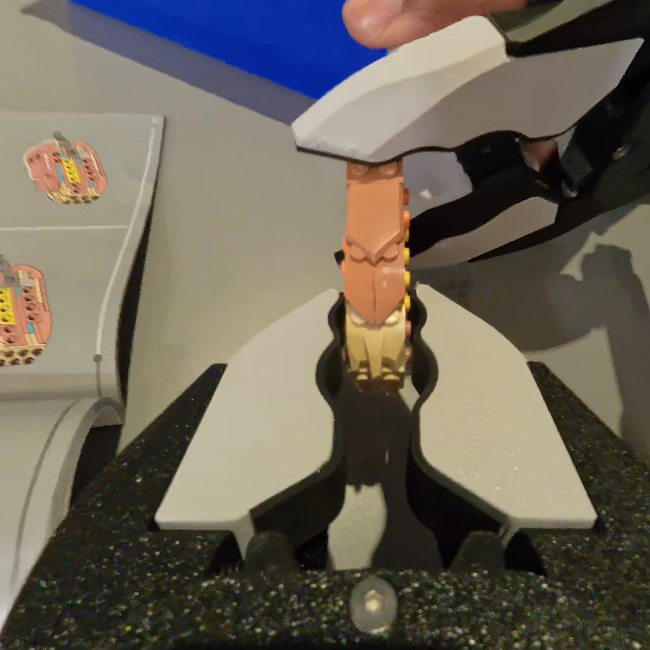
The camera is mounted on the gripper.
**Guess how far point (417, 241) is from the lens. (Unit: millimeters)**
157 millimeters

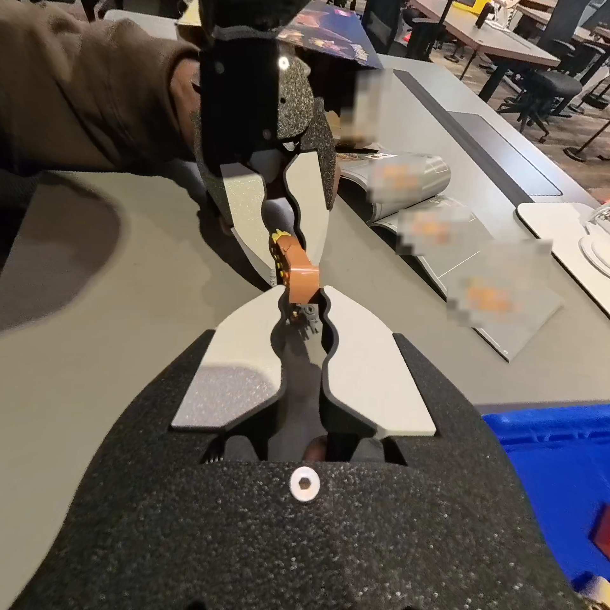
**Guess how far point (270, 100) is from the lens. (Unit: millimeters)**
165 millimeters

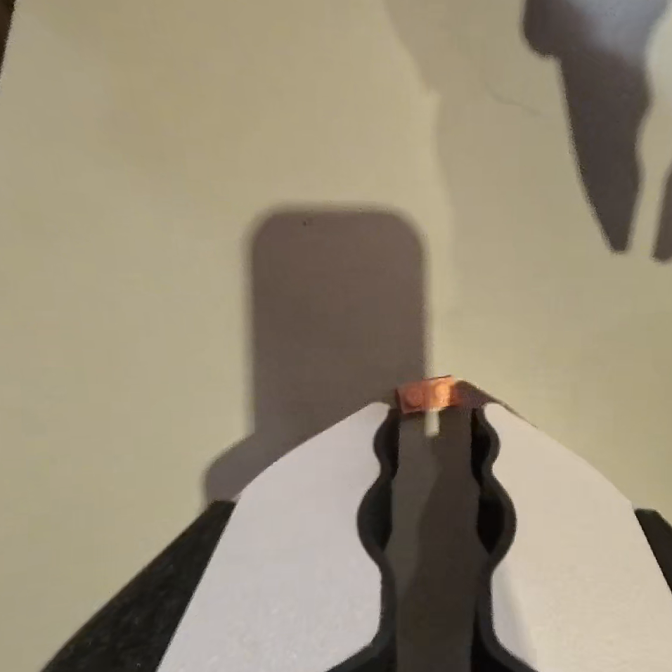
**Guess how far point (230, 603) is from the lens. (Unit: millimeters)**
75 millimeters

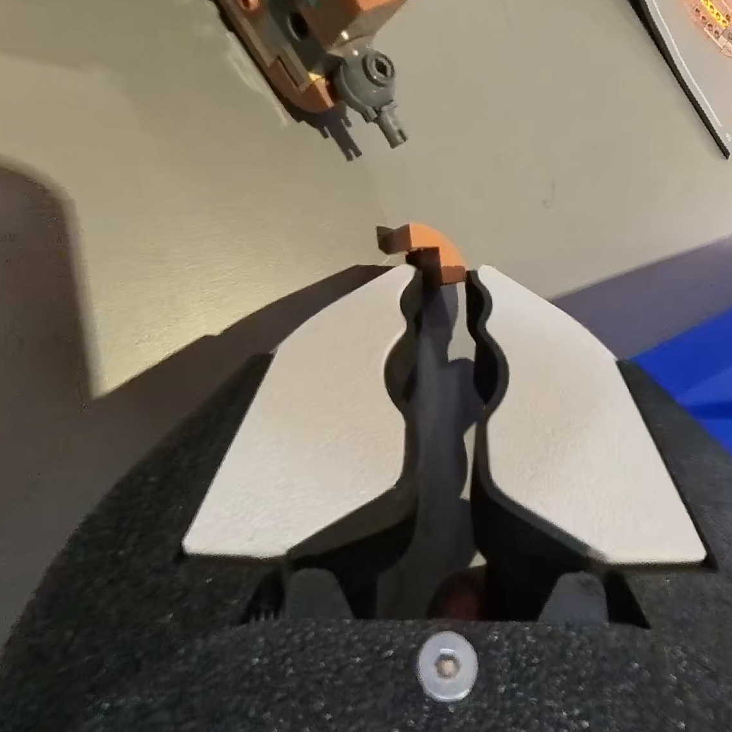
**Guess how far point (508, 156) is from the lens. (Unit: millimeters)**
158 millimeters

